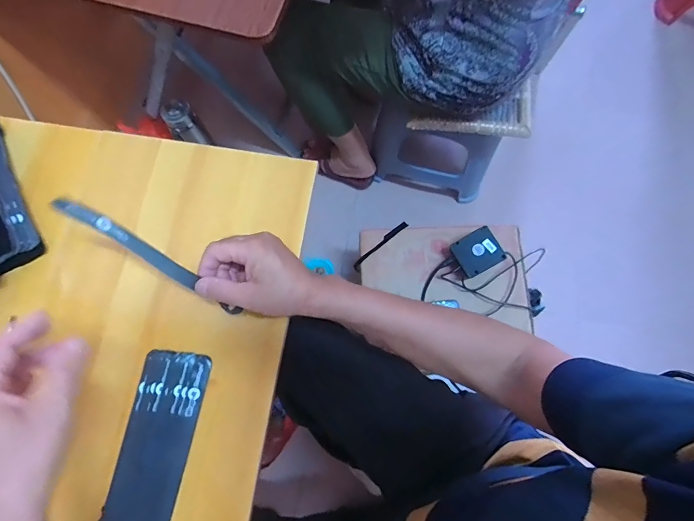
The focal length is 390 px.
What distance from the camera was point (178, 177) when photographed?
0.51m

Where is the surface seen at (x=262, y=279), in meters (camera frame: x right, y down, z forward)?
(-0.085, 0.019, 0.385)

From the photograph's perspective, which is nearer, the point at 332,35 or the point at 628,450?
the point at 628,450

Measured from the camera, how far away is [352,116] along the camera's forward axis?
2.781 ft

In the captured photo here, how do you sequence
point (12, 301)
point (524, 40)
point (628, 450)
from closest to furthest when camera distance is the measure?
point (628, 450) < point (12, 301) < point (524, 40)

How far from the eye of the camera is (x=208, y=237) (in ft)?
1.60

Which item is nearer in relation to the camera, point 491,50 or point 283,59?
point 491,50

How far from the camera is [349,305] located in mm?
399

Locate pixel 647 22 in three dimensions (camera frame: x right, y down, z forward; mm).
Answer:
(920, -727, 1179)

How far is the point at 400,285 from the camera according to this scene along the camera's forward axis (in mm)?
742

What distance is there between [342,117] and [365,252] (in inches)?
11.96

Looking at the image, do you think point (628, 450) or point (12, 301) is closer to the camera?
point (628, 450)

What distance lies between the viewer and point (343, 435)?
0.51 meters

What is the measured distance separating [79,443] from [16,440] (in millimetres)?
200

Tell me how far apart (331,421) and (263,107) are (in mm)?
698

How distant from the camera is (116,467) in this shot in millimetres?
421

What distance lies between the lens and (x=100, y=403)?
0.43m

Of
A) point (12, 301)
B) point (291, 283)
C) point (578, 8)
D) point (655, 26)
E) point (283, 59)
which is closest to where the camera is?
point (291, 283)

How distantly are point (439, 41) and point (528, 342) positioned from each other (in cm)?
44.5

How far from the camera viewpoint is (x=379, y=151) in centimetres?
93.9

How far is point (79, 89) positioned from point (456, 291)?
1.01 metres

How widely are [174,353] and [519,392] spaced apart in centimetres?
37.6

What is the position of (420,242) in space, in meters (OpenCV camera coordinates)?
(0.144, -0.036, 0.755)
